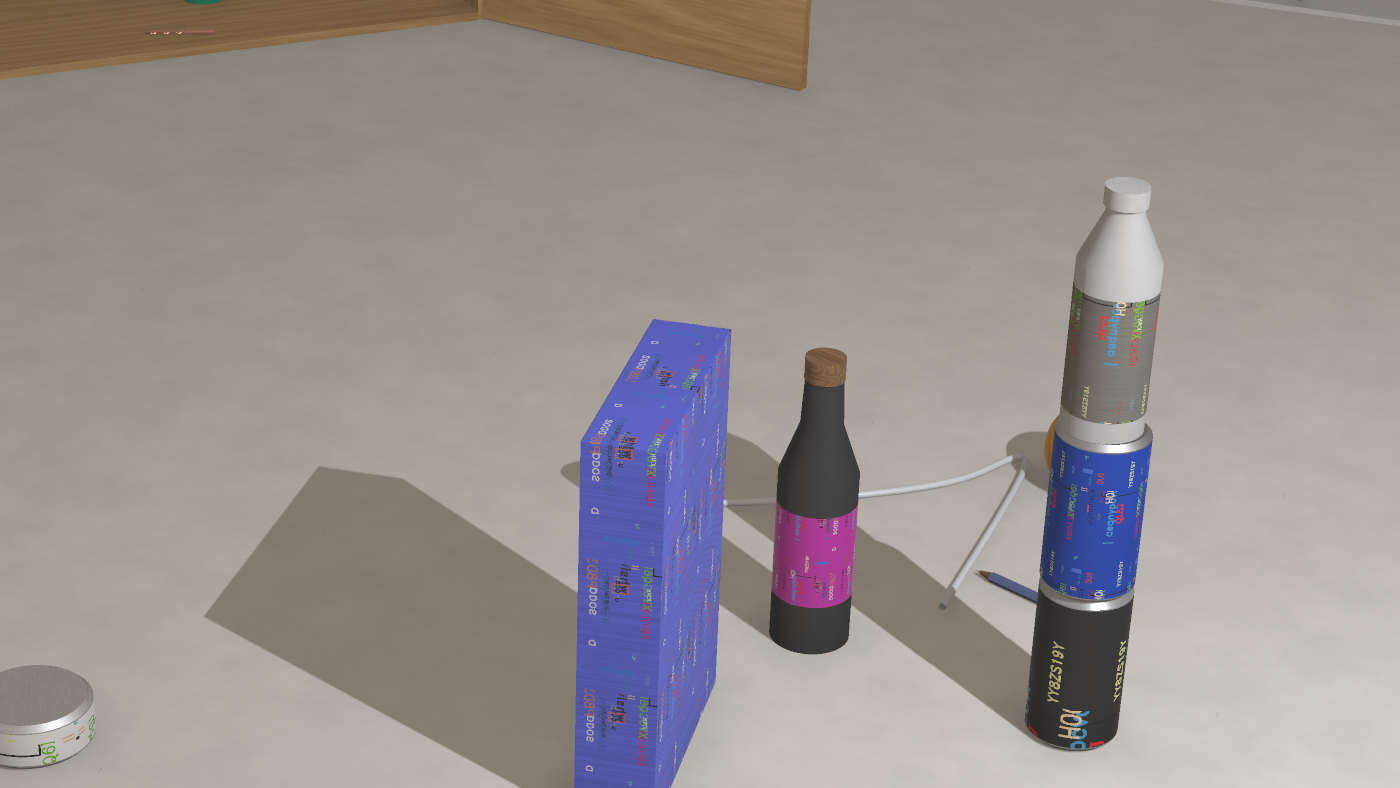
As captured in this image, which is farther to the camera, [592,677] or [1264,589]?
[1264,589]

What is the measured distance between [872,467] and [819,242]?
1.549 feet

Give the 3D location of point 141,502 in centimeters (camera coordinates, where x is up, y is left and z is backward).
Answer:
(-8.7, 44.8, -223.0)

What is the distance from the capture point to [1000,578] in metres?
2.155

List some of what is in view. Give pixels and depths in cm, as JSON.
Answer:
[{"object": "bottle", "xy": [1113, 320], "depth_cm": 180.9}]

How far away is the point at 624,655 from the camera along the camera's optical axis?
70.89 inches

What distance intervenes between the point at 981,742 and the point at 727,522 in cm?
35.4

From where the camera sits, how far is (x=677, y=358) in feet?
6.065

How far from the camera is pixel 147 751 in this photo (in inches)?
75.45

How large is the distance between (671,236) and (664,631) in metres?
0.998

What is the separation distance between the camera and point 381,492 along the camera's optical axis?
225.9 cm

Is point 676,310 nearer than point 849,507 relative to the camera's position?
No

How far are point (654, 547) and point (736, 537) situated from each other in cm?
45.8

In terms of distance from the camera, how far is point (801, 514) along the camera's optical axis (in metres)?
2.011

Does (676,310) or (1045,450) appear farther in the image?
(676,310)

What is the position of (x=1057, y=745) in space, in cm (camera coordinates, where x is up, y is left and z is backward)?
(-24.7, -25.2, -195.4)

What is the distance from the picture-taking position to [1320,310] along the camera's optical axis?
8.684 ft

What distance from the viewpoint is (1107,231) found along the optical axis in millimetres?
1798
